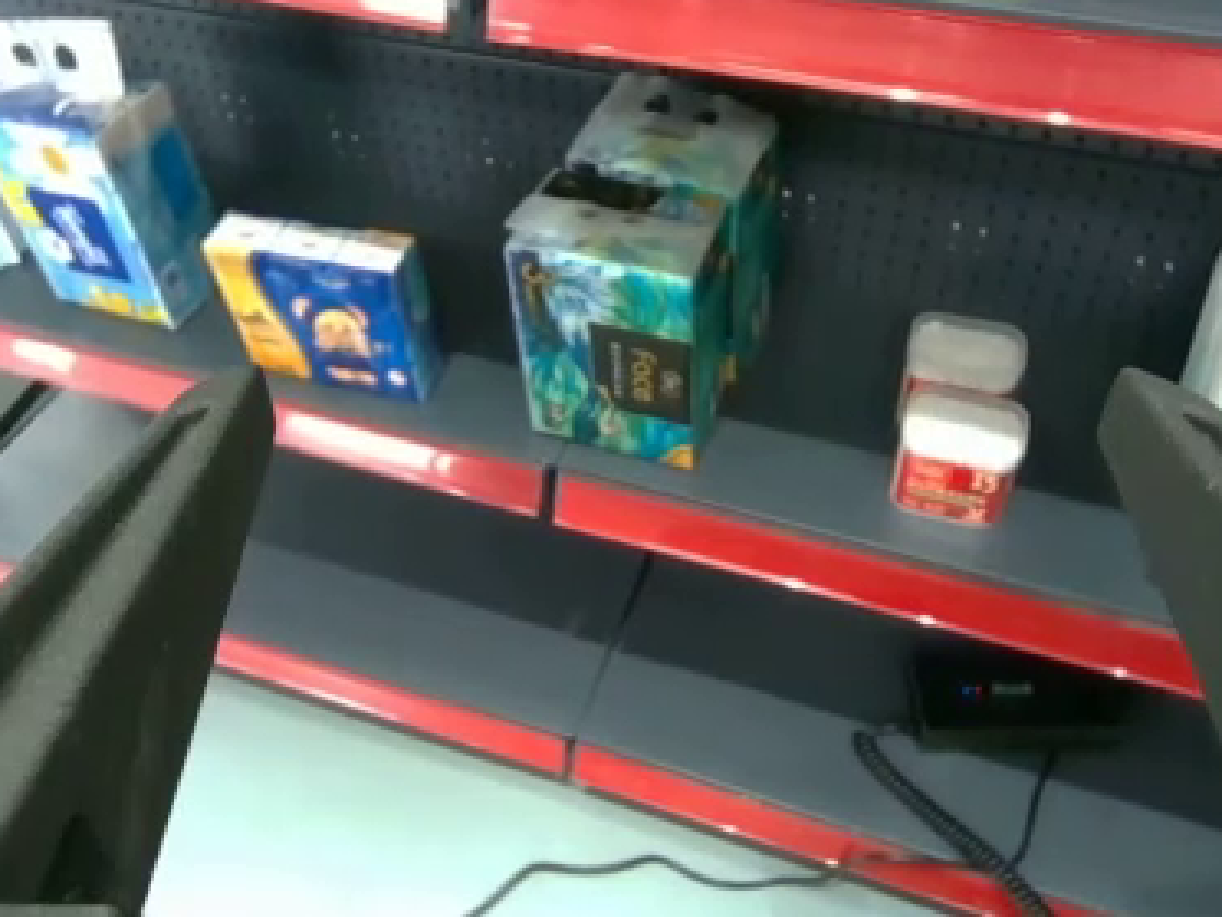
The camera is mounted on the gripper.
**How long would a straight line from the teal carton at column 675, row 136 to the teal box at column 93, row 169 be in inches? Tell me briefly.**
Straight line: 17.3 in.

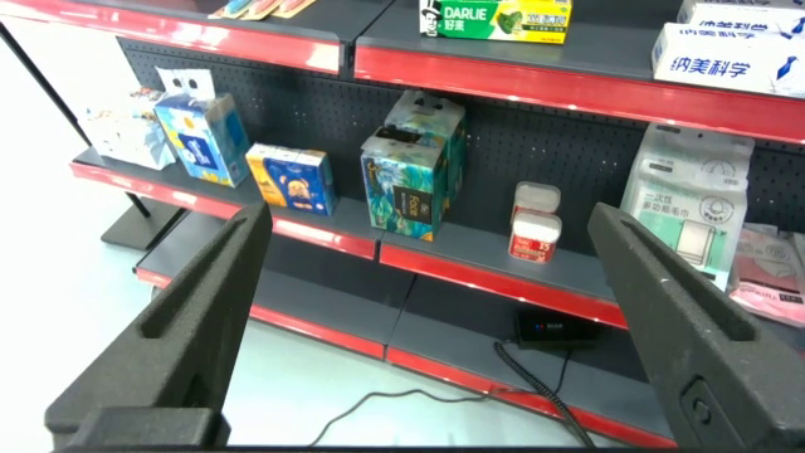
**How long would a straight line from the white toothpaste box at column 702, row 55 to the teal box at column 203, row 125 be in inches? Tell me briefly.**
Straight line: 31.5 in.

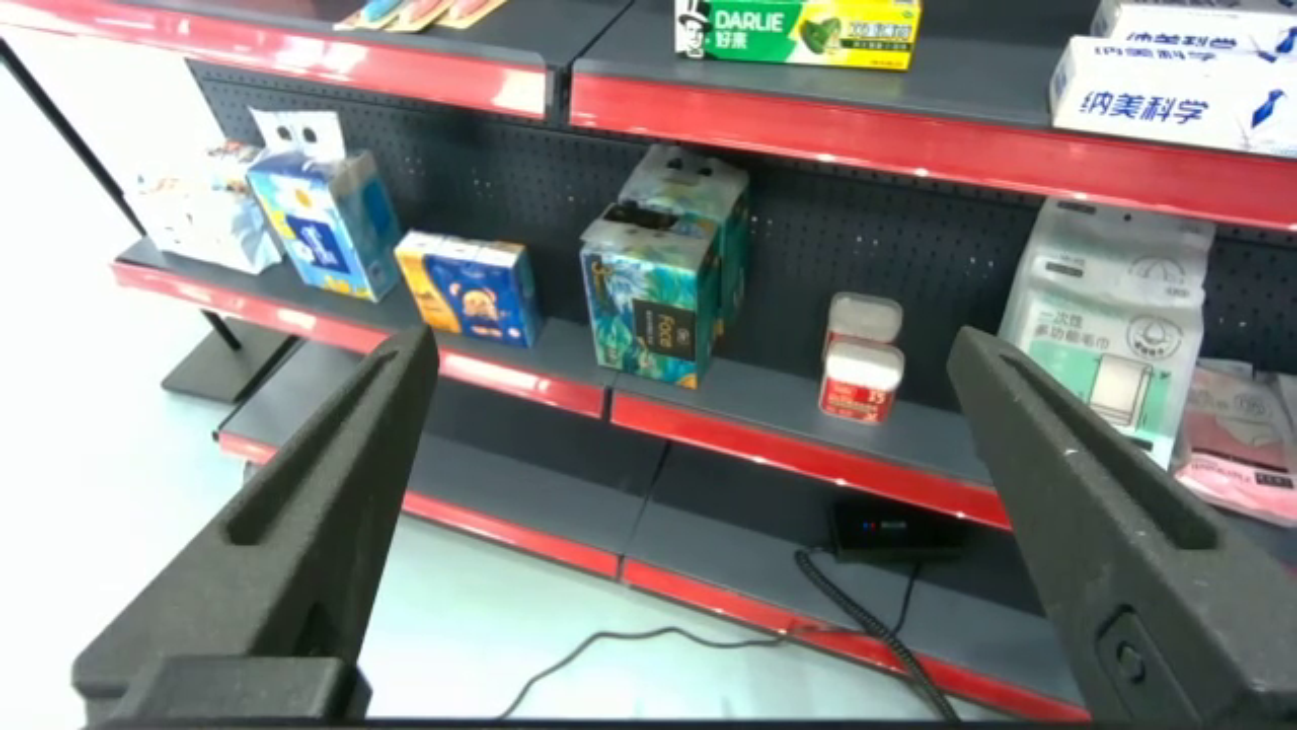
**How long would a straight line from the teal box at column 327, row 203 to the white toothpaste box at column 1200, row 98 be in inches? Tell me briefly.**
Straight line: 33.0 in.

